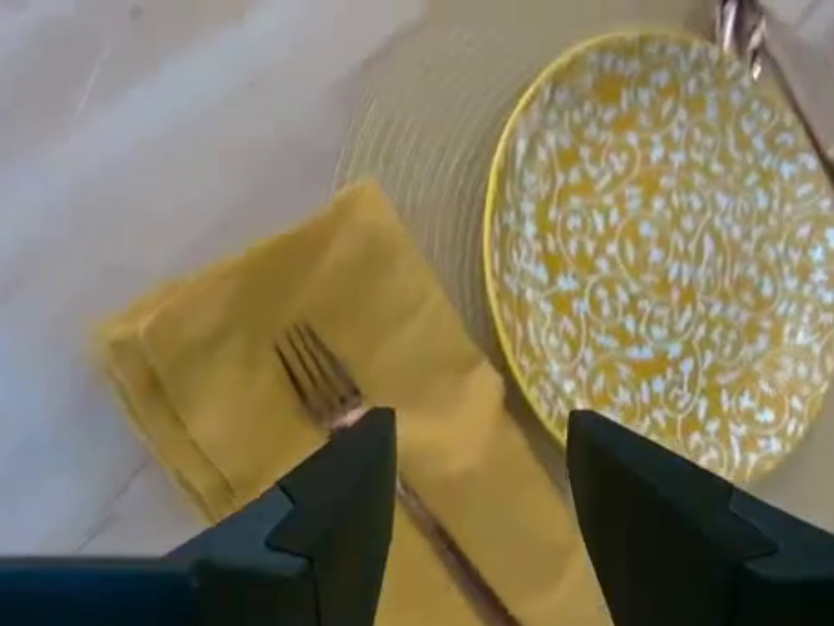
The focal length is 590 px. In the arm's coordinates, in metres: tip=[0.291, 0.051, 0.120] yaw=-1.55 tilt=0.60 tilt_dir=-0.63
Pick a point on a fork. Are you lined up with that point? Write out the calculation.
Fork: pixel (315, 377)
Spot straight below the gripper: (320, 422)
Gap right in the image ≈ -0.006 m
Gap up in the image ≈ 0.016 m
Image right, in the arm's axes = (cos(yaw), sin(yaw)) = (cos(-1.55), sin(-1.55)) = (0.021, -1.000)
Image up, in the arm's axes = (-sin(yaw), cos(yaw)) = (1.000, 0.021)
Move = gap right × image right + gap up × image up = -0.006 × (0.021, -1.000) + 0.016 × (1.000, 0.021) = (0.016, 0.006) m
Goal = tip + move = (0.291, 0.051) + (0.016, 0.006) = (0.307, 0.057) m
Length of the move = √(0.016² + 0.006²) = 0.017 m
Lined up (within 0.02 m)? 0.017 < 0.02, so yes
